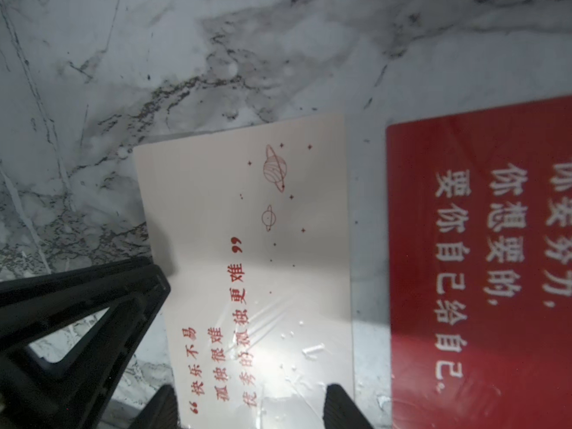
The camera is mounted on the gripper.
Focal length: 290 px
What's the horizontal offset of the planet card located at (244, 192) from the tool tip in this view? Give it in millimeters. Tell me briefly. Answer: Around 5 millimeters left.
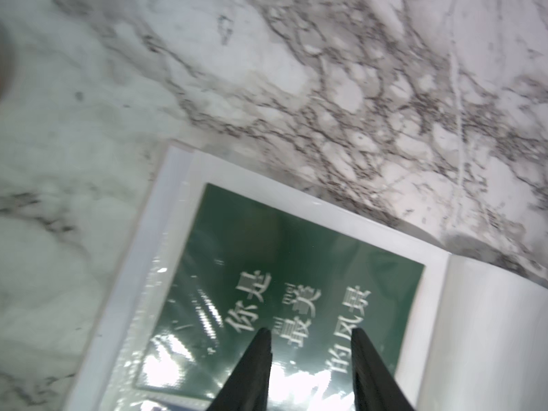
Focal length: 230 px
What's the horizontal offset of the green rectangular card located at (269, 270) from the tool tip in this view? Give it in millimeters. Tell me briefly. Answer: Around 21 millimeters left.
